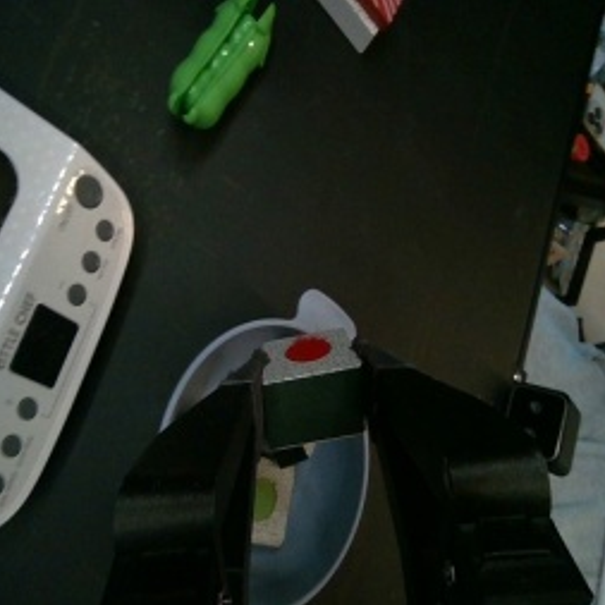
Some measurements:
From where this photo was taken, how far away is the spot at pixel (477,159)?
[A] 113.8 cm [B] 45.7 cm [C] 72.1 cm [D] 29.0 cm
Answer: [D] 29.0 cm
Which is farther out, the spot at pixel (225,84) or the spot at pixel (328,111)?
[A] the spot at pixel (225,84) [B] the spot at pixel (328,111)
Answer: [B] the spot at pixel (328,111)
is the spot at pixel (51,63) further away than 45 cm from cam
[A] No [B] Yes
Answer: [A] No
